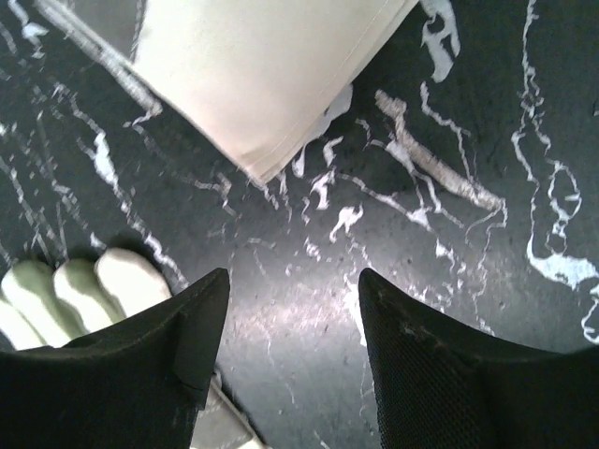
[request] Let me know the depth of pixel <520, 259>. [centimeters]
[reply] Roughly 17.1cm.
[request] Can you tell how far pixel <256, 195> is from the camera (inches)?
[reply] Roughly 7.4in.
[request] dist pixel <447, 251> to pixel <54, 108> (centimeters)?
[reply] Roughly 21.8cm.
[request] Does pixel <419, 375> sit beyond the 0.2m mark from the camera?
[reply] No.
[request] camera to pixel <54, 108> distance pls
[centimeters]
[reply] Roughly 19.6cm.
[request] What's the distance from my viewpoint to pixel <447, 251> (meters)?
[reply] Roughly 0.177m.
